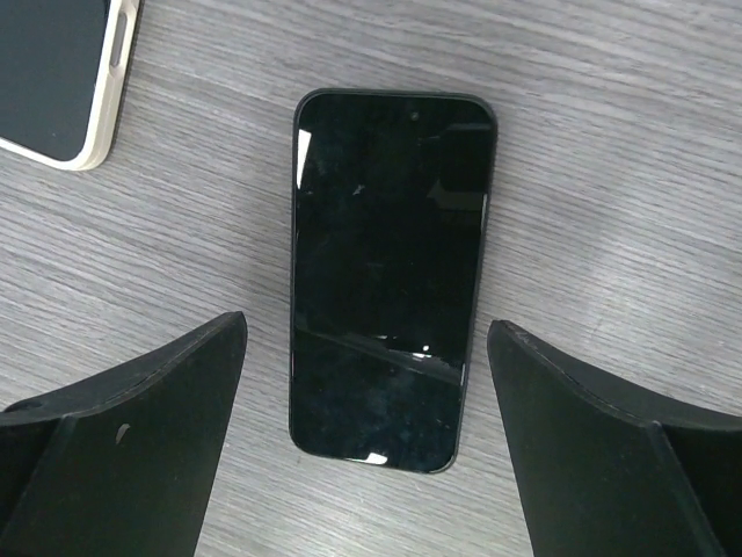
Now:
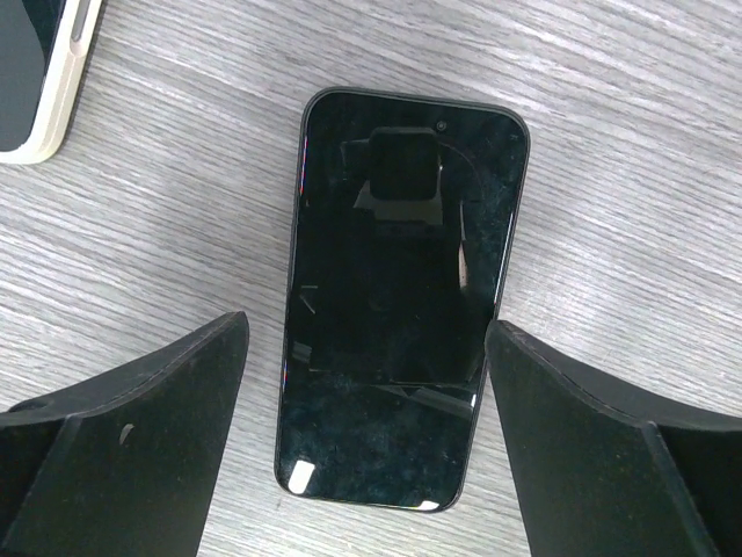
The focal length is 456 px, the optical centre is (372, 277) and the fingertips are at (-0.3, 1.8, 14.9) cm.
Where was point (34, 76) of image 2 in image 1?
[84, 97]
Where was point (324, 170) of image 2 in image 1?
[315, 160]
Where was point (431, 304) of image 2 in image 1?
[417, 279]
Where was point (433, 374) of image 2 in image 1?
[422, 343]
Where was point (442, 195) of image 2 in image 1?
[418, 178]
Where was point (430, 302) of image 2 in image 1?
[416, 277]
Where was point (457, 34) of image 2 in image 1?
[432, 28]
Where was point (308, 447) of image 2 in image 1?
[316, 410]
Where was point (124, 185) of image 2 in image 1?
[159, 183]
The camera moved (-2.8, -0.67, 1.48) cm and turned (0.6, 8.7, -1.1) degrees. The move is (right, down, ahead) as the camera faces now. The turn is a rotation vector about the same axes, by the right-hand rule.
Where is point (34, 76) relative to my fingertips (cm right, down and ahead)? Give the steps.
In image 1: (84, 97)
Lens distortion: small
Without the rotation = (84, 97) rotated by (-0.6, -8.7, 1.1) degrees = (-18, 75)
Disparity in x = -18 - 34 = -52 px
Pixels from centre = -18 - 372 = -390 px
Depth = (focal length * move right - pixels from centre * move ahead) / disparity = (456 * (-2.8) - (-390) * 1.48) / (-52) = (-1276.8 - (-577.2)) / (-52) = -699.6 / (-52) = 13.5 cm
Right of the camera ≈ -10.2 cm
Down from the camera ≈ -6.1 cm
Offset = (right, down, depth) - fingertips = (-10.2, -6.1, 13.5) - (-0.3, 1.8, 14.9) = (-9.9, -7.9, -1.4) cm
Between the fingers? no
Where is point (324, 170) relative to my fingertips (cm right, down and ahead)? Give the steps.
In image 1: (315, 160)
Lens distortion: small
Without the rotation = (315, 160) rotated by (-0.6, -8.7, 1.1) degrees = (245, 160)
Disparity in x = 245 - 324 = -79 px
Pixels from centre = 245 - 372 = -127 px
Depth = (focal length * move right - pixels from centre * move ahead) / disparity = (456 * (-2.8) - (-127) * 1.48) / (-79) = (-1276.8 - (-187.96)) / (-79) = -1088.84 / (-79) = 13.8 cm
Right of the camera = (x - centre x) * depth / focal length = (324 - 372) * 13.8 / 456 = -1.5 cm
Down from the camera = (y - centre y) * depth / focal length = (170 - 277) * 13.8 / 456 = -3.2 cm
Offset = (right, down, depth) - fingertips = (-1.5, -3.2, 13.8) - (-0.3, 1.8, 14.9) = (-1.2, -5.0, -1.1) cm
Between the fingers? no
